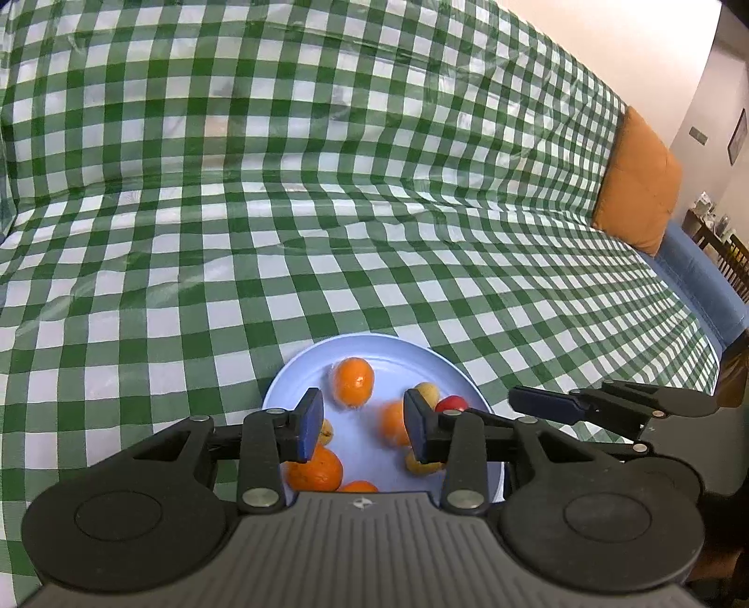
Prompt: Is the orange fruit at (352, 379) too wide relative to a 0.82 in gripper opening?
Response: yes

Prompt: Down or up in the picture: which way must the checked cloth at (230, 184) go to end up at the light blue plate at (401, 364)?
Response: down

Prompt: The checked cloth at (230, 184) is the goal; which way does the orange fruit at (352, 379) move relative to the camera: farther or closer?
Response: farther

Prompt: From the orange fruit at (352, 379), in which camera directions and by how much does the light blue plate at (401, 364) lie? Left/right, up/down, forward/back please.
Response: right: 1.8 in, up: 0.2 in, forward: 1.9 in

